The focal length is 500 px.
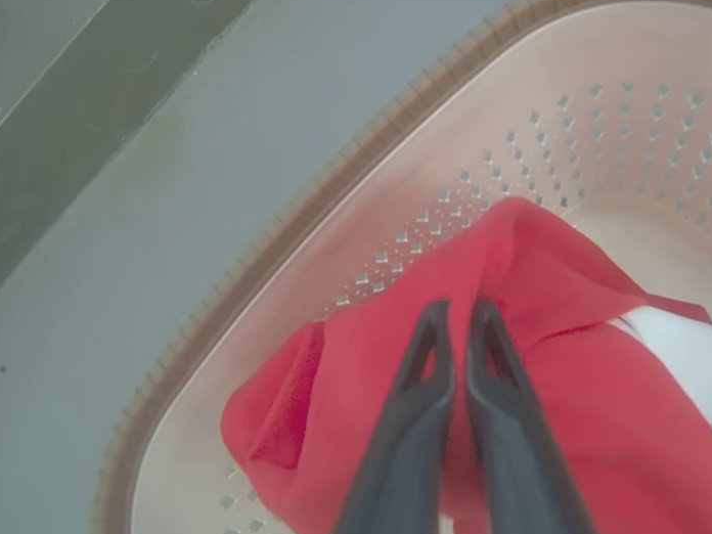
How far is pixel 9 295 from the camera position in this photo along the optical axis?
519 millimetres

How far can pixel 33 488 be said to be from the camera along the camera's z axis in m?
0.465

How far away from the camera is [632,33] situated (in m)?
0.166

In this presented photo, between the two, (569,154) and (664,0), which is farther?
(569,154)

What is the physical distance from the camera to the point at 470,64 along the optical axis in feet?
0.606

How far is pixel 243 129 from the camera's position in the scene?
437 millimetres

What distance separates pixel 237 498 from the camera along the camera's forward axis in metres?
0.236

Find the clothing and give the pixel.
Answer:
(613, 398)

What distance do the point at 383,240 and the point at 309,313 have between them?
4.7cm

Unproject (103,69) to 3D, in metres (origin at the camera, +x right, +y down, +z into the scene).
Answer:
(-0.197, -0.158, 0.443)

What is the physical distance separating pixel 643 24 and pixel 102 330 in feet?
1.486

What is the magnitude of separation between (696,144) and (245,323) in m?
0.208

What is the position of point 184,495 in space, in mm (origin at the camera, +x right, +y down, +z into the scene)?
(-70, 95, 221)

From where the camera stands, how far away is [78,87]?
442 mm

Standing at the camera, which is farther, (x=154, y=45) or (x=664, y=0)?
(x=154, y=45)

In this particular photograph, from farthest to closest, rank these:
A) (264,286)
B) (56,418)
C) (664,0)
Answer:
1. (56,418)
2. (264,286)
3. (664,0)

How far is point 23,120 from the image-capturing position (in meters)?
0.435

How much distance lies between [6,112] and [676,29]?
465mm
